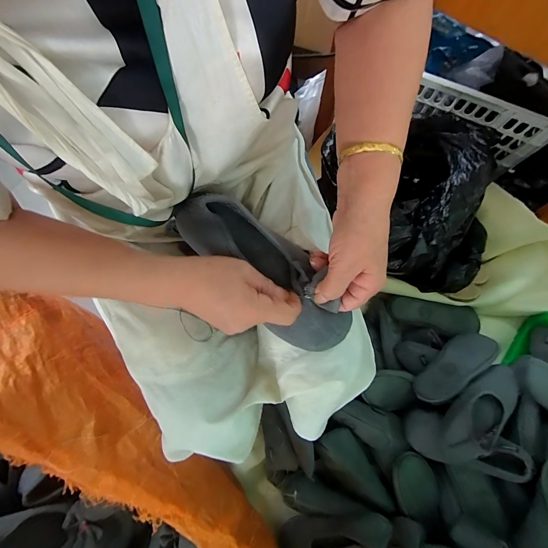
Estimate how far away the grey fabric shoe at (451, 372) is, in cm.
67.0
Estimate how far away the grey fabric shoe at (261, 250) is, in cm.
32.5
